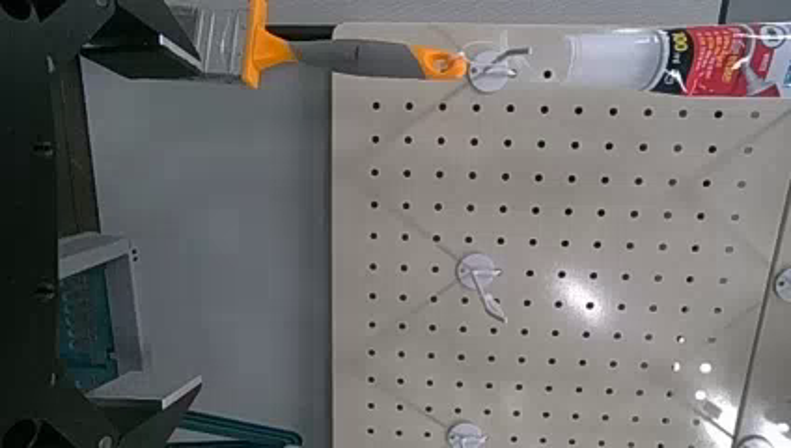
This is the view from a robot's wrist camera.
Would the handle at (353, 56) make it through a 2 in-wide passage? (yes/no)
Yes
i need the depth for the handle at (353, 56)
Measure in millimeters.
Approx. 260 mm
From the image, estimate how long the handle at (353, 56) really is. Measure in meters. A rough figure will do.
Approx. 0.11 m
